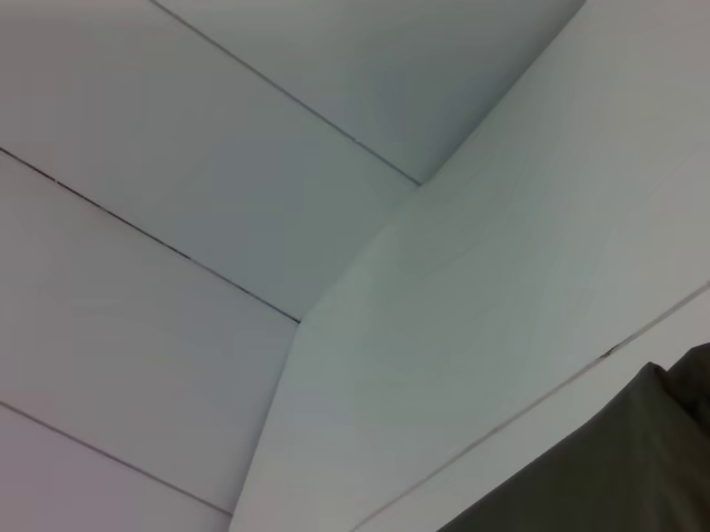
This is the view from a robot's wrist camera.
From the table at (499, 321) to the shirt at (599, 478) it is 0.213 m.
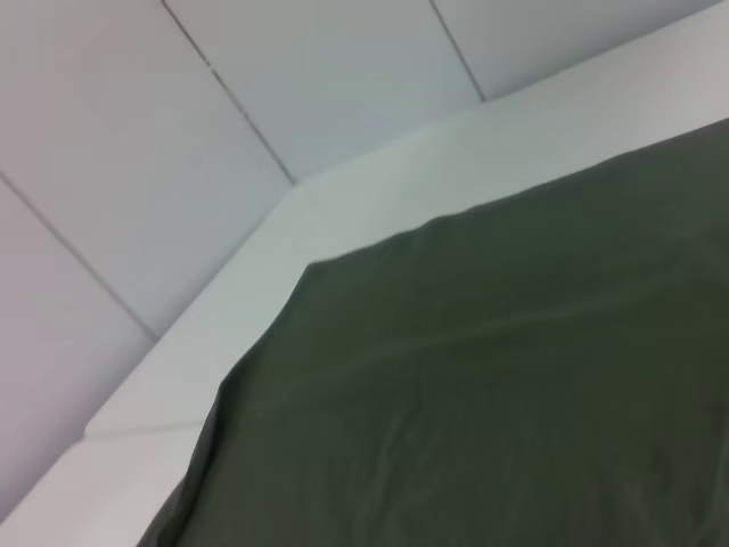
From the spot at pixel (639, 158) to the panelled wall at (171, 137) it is 0.656 m.
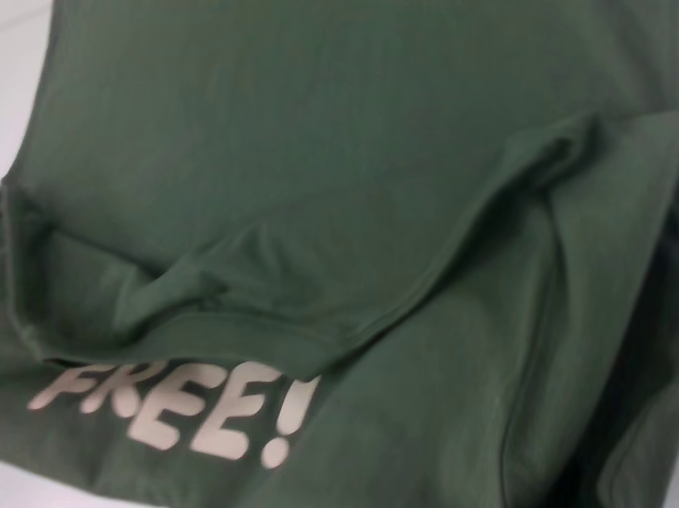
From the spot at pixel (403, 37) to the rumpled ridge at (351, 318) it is 0.147 m.
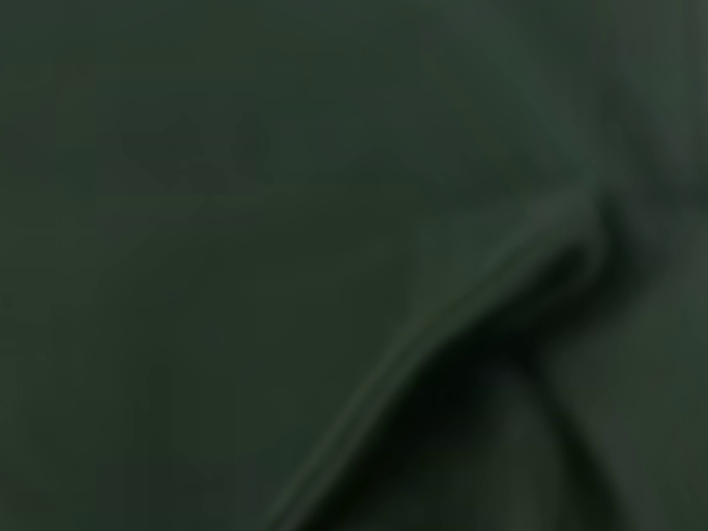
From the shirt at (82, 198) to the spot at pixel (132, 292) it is 0.035 m.
